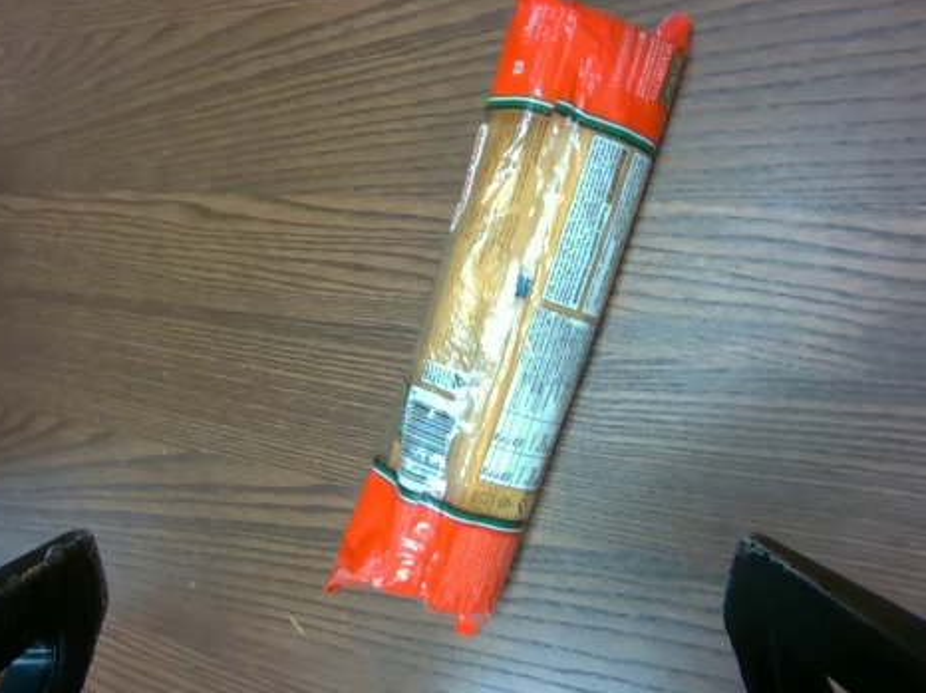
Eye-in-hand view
> what's the forward distance to the white barcode label at (428,427) from the fingertips along the gripper's axis
0.175 m
> Is the white barcode label at (428,427) left or right of the gripper, and by how much?
right: 0.006 m
